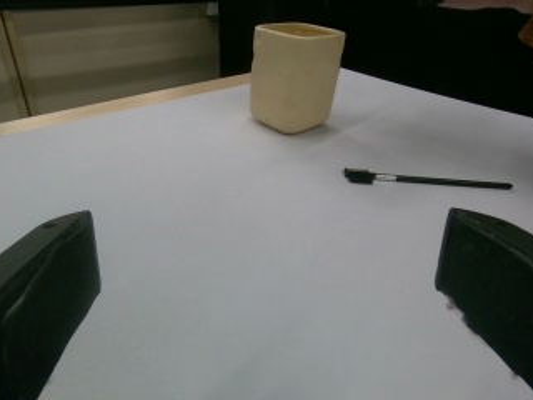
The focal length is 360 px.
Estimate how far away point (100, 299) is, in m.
0.22
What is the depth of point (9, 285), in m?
0.06
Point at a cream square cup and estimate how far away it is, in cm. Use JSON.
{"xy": [298, 47], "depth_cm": 37.1}
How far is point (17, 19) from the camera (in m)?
1.25
